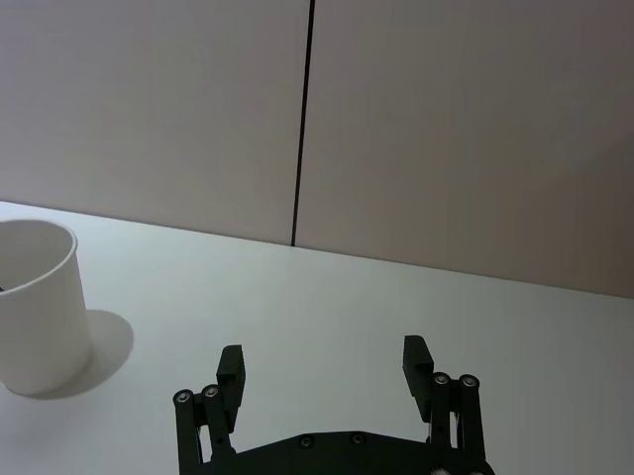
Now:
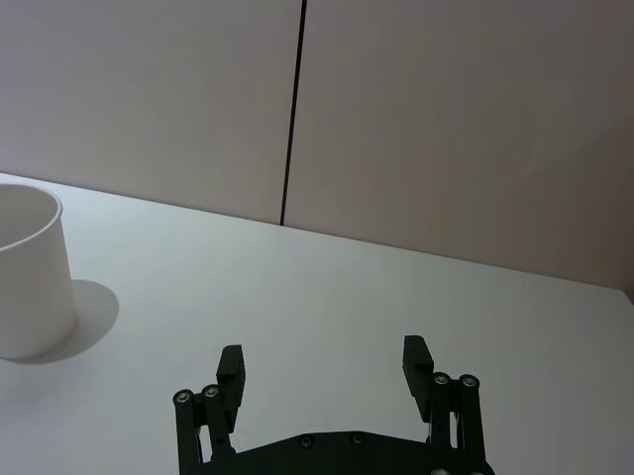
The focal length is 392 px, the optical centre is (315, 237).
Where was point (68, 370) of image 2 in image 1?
[85, 404]
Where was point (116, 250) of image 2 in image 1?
[129, 278]
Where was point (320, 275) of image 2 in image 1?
[334, 296]
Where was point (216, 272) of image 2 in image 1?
[229, 297]
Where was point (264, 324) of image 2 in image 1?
[279, 349]
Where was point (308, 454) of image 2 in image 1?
on the gripper
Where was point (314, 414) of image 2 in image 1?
hidden
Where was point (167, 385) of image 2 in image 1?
hidden
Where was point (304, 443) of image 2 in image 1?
on the gripper
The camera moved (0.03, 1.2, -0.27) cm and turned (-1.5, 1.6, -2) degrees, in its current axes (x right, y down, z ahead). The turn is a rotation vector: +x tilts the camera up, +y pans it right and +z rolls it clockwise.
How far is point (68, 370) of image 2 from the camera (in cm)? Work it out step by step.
Same point in image 1: (85, 404)
Lens distortion: small
With the camera's turn undone = (85, 404) rotated by (1.5, -1.6, 2) degrees = (67, 386)
Shift in y = 386 - 370 = 16 px
Pixels from centre = 386 - 237 = 149 px
Depth = (focal length × move down - pixels from centre × move ahead) / shift = (392 × 1.2 - 149 × (-0.27)) / 16 = (470.4 - (-40.23)) / 16 = 510.63 / 16 = 31.9 cm
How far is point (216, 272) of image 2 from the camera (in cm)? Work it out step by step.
Same point in image 1: (229, 297)
Lens distortion: small
With the camera's turn undone = (229, 297) rotated by (1.5, -1.6, 2) degrees = (216, 284)
Shift in y = 284 - 272 = 12 px
Pixels from centre = 284 - 237 = 47 px
Depth = (focal length × move down - pixels from centre × move ahead) / shift = (392 × 1.2 - 47 × (-0.27)) / 12 = (470.4 - (-12.69)) / 12 = 483.09 / 12 = 40.3 cm
